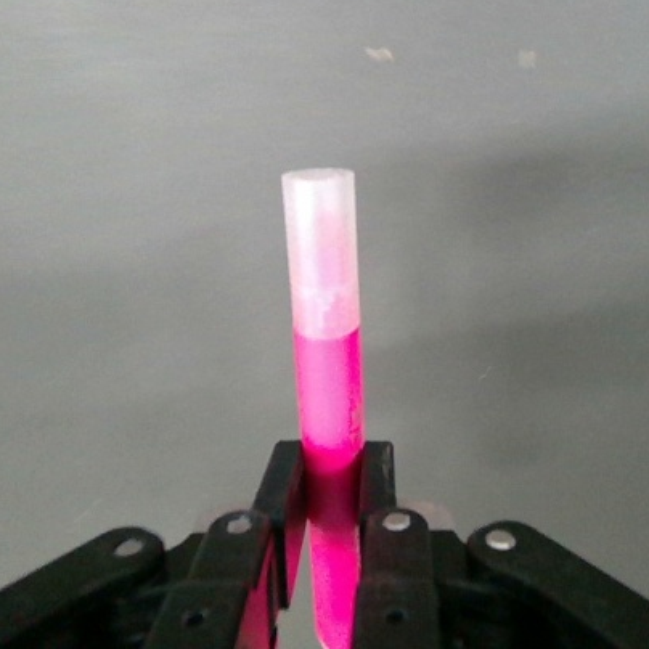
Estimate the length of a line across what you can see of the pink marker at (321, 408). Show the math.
Actual span ≈ 1.5 cm
Opposite edges: (298, 410), (361, 407)
Apparent span = √((361 - 298)² + (410 - 407)²) = 63 px
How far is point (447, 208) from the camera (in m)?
0.256
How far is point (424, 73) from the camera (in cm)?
24.1
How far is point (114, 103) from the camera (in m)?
0.246
